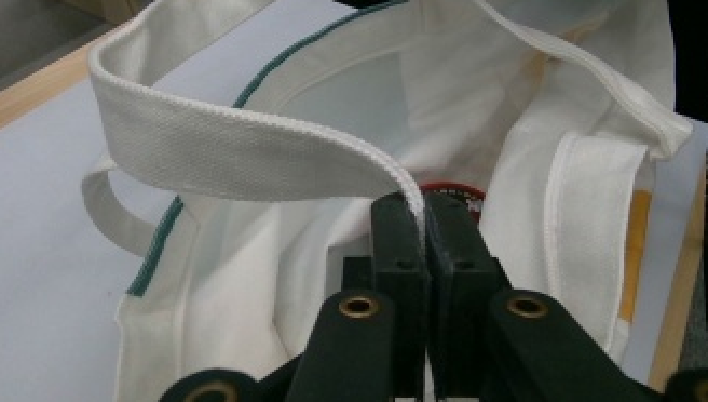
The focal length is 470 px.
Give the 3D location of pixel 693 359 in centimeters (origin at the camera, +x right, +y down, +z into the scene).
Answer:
(69.5, 32.5, 92.8)

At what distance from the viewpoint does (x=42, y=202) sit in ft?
1.11

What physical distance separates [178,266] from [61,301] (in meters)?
0.13

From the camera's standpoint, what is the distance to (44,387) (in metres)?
0.26

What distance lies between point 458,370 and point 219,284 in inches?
6.83

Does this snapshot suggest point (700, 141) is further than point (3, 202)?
Yes

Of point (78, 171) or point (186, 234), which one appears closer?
point (186, 234)

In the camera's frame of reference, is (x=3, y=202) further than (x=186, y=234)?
Yes

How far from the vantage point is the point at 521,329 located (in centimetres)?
6.6

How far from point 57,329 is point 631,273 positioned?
13.70 inches

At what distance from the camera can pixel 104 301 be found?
0.29 m

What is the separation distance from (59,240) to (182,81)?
0.18m

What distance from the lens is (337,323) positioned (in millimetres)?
68

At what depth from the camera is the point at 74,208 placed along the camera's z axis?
1.098ft

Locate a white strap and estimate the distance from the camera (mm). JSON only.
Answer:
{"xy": [236, 145], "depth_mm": 110}

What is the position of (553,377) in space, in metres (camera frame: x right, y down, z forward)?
(0.025, 0.022, 0.056)

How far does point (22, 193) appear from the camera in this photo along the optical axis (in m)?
0.34

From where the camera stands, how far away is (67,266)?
0.30 metres
